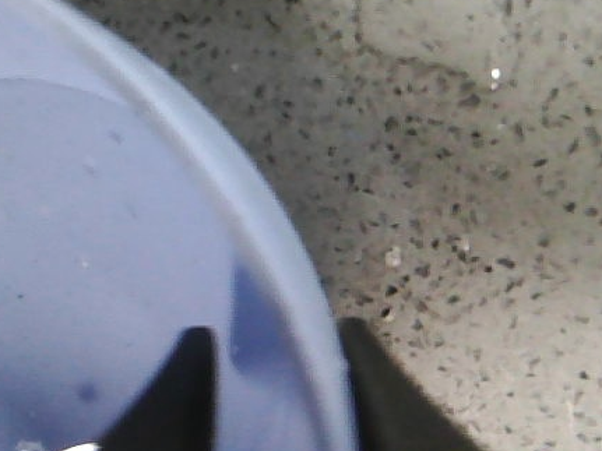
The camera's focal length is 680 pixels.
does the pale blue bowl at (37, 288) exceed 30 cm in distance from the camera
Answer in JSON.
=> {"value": false}
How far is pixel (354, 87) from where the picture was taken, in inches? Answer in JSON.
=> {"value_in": 5}
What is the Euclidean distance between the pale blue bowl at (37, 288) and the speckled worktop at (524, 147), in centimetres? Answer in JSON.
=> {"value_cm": 10}
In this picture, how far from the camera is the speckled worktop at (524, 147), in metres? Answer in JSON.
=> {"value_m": 0.13}
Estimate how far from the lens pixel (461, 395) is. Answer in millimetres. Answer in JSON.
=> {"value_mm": 142}
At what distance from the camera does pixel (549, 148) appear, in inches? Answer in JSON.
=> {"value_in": 5}
